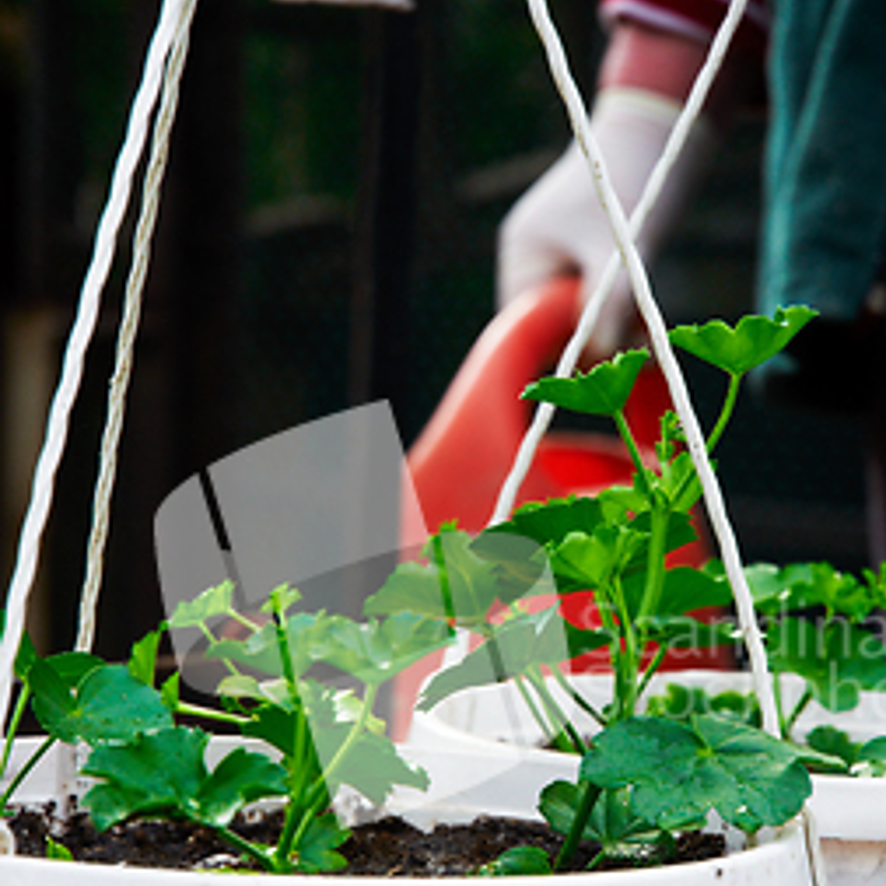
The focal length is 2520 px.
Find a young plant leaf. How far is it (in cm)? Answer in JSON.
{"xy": [698, 772], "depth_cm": 67.7}
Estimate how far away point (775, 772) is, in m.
0.679
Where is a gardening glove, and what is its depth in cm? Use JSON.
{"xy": [583, 218], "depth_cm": 122.3}
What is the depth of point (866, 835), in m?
0.753
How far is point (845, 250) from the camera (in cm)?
102.3
